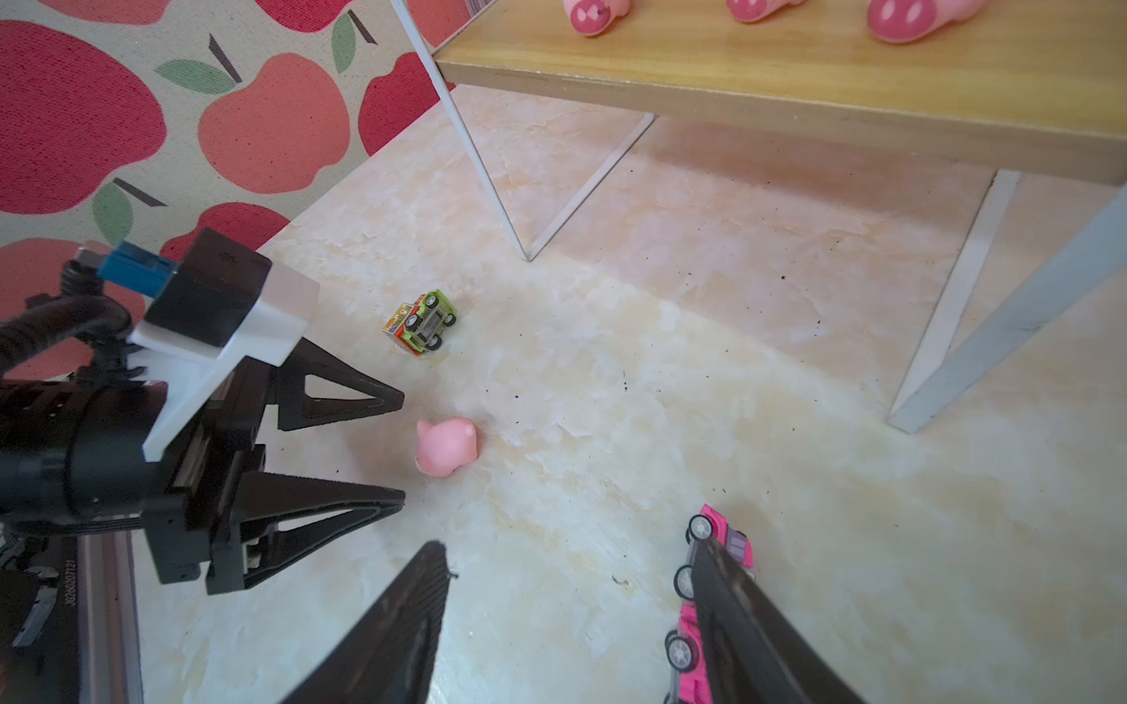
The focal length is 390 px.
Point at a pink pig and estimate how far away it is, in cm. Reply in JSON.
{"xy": [444, 450], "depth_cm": 26.6}
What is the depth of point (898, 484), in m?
0.198
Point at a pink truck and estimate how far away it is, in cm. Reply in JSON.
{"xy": [706, 524], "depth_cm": 19.7}
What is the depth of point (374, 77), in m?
0.586
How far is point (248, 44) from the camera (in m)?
0.478
